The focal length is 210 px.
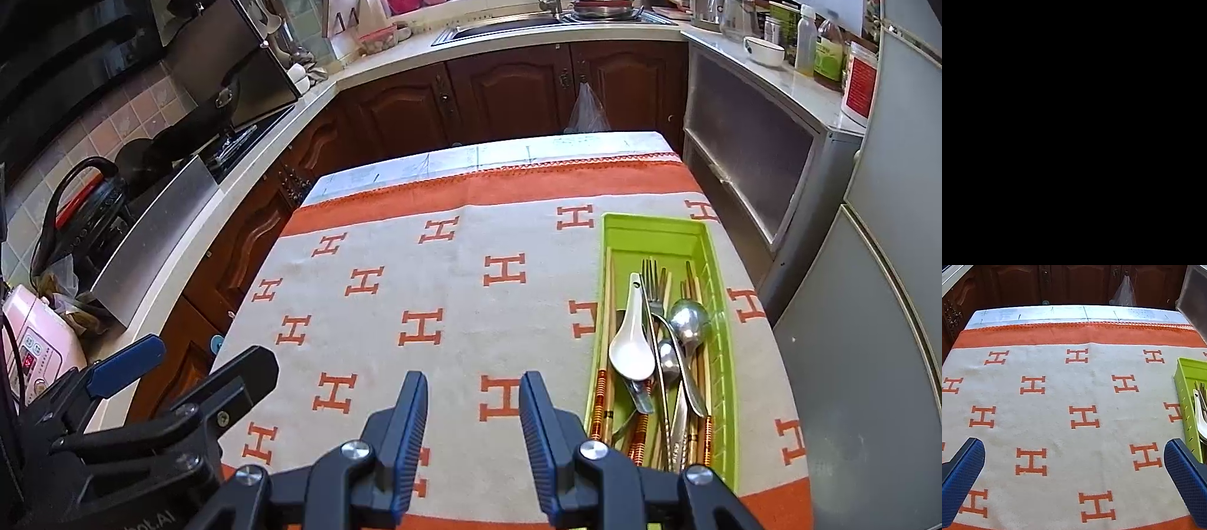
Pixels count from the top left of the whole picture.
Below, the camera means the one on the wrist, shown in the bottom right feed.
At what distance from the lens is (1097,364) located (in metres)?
0.432

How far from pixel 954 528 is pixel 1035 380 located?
298 millimetres

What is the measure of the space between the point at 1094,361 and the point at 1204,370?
0.241m

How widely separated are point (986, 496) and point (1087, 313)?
0.506 m

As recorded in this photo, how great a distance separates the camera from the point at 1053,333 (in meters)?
0.494

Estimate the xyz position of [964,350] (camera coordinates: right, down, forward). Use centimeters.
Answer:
(-26.2, -10.9, 45.4)

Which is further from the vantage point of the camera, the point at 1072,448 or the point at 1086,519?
the point at 1072,448

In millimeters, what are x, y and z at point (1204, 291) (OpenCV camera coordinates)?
(630, -493, 793)

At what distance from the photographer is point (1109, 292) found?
104.1 centimetres

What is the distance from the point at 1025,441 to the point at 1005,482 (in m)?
0.072

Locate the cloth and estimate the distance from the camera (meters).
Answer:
(1059,394), 0.381 meters

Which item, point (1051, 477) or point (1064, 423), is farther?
point (1064, 423)

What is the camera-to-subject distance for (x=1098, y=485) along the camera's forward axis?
283mm

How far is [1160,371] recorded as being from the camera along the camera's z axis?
1.398 ft

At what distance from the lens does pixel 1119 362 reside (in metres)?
0.437

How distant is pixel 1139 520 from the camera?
249 millimetres

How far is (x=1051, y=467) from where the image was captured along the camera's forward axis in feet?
0.983

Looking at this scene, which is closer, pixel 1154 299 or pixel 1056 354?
pixel 1056 354
